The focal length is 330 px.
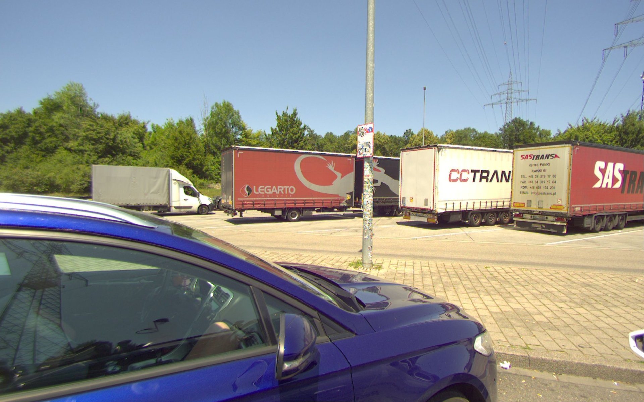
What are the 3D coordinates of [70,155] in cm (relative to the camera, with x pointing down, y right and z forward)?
(-491, -2694, 3508)

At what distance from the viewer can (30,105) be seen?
137 ft

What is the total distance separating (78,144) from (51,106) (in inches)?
551

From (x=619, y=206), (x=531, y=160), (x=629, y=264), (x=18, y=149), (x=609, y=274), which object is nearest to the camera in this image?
(x=609, y=274)

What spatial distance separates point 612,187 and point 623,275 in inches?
550

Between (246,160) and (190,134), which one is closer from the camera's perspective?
(246,160)

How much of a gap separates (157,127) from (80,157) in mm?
10891

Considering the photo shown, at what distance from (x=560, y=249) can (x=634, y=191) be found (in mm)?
12280

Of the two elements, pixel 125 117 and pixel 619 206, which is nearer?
pixel 619 206

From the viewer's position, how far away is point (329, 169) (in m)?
20.2

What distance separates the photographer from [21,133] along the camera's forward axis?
3805 cm

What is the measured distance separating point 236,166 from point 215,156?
25530 millimetres

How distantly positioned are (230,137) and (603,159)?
35.6 metres

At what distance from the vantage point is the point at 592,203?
15.6 meters

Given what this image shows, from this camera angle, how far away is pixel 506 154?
1856 cm

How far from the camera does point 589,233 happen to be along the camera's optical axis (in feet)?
47.3

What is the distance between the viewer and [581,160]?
14.8m

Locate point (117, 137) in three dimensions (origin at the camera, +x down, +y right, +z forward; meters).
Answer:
(-7.76, -25.23, 40.20)

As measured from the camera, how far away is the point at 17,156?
36.7m

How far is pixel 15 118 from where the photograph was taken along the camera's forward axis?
3808cm

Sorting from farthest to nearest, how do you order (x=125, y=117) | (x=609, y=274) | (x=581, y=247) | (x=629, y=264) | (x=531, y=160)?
(x=125, y=117), (x=531, y=160), (x=581, y=247), (x=629, y=264), (x=609, y=274)

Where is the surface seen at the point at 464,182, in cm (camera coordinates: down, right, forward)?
(-104, 715, 1689)
